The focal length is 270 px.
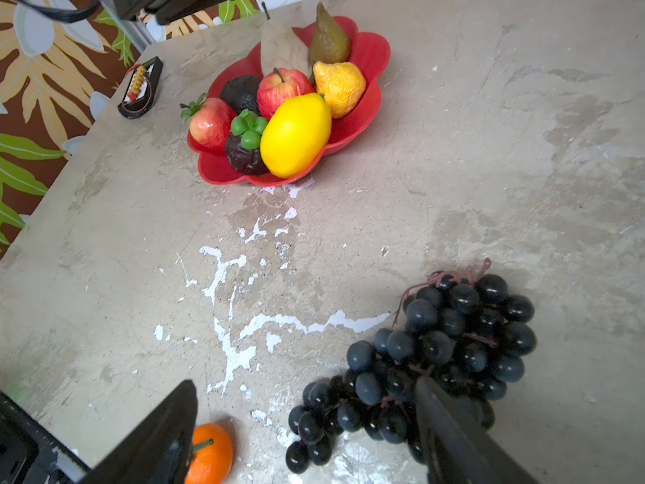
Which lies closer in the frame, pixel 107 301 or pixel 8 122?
pixel 107 301

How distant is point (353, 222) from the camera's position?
276 mm

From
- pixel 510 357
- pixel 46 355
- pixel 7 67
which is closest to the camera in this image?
pixel 510 357

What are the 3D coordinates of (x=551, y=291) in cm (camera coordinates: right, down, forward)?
(16.2, 3.3, 20.7)

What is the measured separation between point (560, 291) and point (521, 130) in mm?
144

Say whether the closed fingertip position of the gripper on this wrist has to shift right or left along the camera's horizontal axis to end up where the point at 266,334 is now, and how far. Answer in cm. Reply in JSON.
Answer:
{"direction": "left", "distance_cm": 4.6}

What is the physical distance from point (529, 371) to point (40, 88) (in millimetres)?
880

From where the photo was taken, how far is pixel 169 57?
593mm

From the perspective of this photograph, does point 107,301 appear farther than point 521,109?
Yes

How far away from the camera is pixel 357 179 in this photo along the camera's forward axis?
29.6 cm

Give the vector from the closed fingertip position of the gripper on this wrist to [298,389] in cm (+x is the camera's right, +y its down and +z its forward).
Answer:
(-1.3, 6.5, 13.2)

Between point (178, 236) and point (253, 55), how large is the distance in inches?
10.18

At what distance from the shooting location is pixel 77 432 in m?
0.270

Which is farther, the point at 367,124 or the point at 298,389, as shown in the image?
the point at 367,124

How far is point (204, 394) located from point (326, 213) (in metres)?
0.202

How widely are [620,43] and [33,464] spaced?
27.72 inches

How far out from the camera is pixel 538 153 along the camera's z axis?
251 mm

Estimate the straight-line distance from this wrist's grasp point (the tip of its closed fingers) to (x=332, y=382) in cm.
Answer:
12.6

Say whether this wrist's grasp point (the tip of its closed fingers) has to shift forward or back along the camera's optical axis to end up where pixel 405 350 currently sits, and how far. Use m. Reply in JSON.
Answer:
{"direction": "forward", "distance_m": 0.073}

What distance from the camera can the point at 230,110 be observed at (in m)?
0.335

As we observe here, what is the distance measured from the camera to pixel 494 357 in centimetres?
17.5

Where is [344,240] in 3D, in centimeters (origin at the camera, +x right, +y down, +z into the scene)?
(2.0, -0.2, 27.1)

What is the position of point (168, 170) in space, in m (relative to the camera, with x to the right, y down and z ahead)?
(-0.243, -0.105, 0.410)

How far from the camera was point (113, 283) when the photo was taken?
345mm

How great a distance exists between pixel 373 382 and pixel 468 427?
0.335ft

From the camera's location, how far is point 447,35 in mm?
346

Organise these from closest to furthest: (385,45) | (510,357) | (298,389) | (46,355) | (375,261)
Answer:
(510,357)
(298,389)
(375,261)
(385,45)
(46,355)
